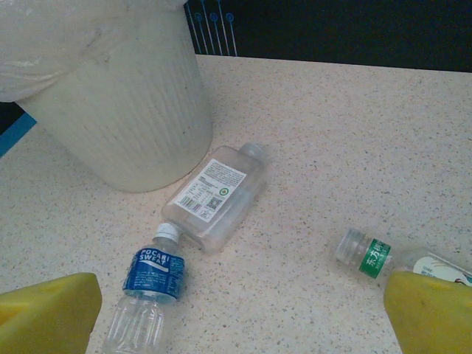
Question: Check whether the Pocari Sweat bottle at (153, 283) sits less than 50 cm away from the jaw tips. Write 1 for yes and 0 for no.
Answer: 1

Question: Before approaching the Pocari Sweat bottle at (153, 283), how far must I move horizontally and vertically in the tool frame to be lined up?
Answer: 9.3 cm to the left and 16.7 cm down

